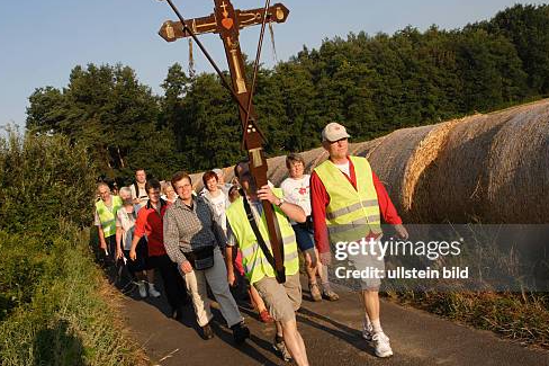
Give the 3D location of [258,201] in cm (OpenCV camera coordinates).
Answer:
(-14, 15, 497)

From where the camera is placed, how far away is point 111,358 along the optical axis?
498cm

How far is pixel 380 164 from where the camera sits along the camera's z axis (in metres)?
9.52

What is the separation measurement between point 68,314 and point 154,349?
109cm

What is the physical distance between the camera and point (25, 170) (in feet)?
34.9

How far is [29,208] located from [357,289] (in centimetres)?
608

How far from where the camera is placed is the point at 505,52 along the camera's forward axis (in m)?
62.7

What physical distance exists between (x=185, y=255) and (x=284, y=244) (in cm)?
217

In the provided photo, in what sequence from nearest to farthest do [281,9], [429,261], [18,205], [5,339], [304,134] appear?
[5,339]
[281,9]
[429,261]
[18,205]
[304,134]

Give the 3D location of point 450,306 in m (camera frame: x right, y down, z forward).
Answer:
(1.82, 1.28, 6.02)

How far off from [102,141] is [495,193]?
53.0 metres

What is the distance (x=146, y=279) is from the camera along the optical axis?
32.1 feet

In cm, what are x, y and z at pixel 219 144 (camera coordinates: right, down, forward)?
(-502, -352, 5300)

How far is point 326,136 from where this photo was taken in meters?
5.04

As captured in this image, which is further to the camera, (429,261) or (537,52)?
(537,52)

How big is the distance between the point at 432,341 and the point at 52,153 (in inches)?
362

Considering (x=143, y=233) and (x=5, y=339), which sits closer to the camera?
(x=5, y=339)

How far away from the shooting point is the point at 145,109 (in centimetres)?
6056

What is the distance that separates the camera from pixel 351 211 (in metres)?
5.06

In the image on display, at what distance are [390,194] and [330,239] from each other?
3.92 meters

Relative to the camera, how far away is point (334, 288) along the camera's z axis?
809 cm

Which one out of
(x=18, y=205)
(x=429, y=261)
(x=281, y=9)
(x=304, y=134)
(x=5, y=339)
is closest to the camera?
(x=5, y=339)

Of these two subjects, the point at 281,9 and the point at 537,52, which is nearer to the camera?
the point at 281,9
